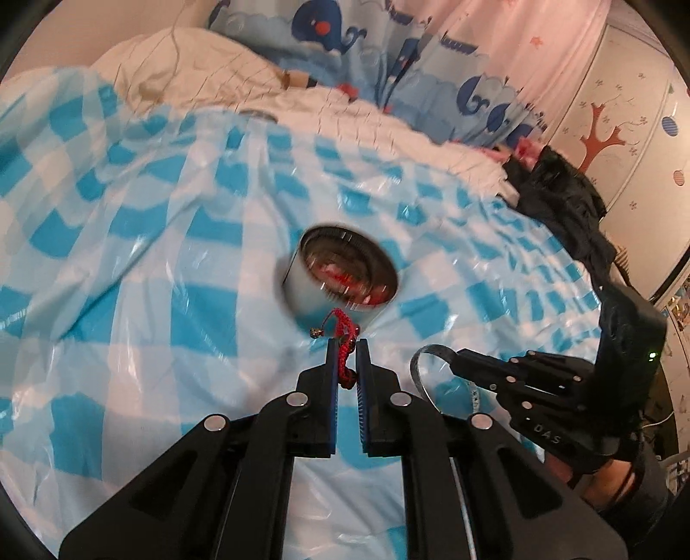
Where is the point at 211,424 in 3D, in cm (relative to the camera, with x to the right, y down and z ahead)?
(-3.8, 4.2, 6.3)

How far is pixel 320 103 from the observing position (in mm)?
703

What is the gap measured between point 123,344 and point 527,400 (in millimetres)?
285

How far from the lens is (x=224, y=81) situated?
1.823ft

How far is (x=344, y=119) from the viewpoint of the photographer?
68.7 cm

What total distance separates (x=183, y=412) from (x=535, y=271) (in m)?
0.699

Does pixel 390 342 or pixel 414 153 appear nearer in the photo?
pixel 390 342

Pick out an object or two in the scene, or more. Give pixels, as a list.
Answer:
- red cord bracelet (344, 332)

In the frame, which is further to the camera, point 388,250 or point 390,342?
point 388,250

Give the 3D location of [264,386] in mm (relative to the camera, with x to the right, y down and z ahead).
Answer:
(-58, 78, 179)

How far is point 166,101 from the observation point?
0.434 metres

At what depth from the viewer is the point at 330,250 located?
0.826 feet

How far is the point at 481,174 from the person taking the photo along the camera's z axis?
854 mm

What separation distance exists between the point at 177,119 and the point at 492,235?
64.3cm

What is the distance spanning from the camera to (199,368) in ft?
0.537

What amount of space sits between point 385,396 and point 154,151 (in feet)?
1.346

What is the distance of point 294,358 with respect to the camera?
196mm
